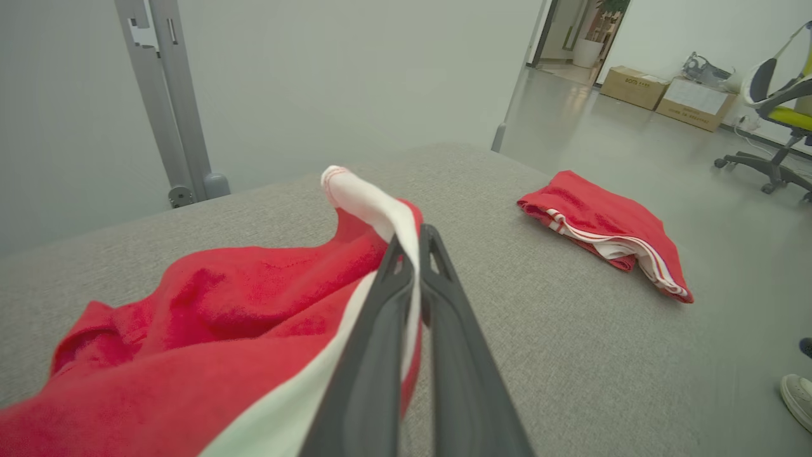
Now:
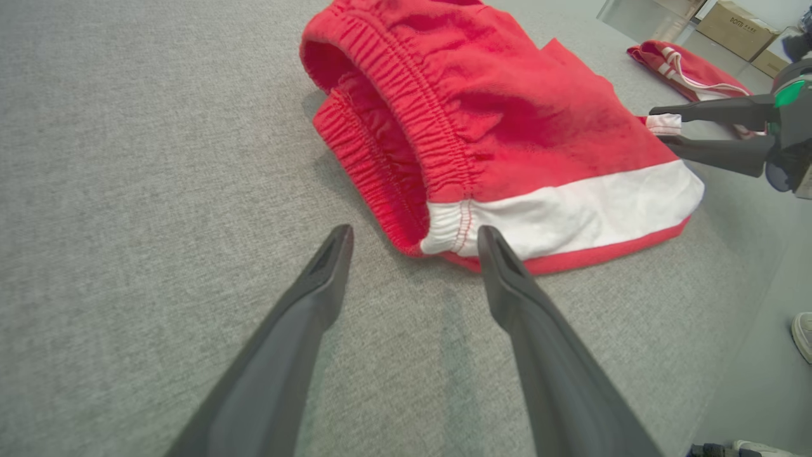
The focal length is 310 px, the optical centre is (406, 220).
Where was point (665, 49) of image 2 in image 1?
[549, 211]
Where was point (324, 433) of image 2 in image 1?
out of view
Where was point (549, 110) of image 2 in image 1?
out of view
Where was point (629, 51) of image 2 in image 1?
[519, 203]
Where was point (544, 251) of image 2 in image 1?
out of view
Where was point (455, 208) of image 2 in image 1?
out of view
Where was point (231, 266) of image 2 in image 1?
out of view
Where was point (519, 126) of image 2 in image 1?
out of view
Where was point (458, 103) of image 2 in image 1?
out of view
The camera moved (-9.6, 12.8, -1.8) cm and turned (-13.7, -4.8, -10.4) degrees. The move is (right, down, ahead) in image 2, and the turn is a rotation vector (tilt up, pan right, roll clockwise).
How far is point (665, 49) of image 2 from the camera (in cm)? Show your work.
Match in image 1: (549, 211)
Lens distortion: too large to triangulate
Estimated depth ≈ 31.3 cm
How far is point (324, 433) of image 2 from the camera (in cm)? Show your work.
Match in image 1: out of view, so can't triangulate
Estimated depth ≈ 9.1 cm
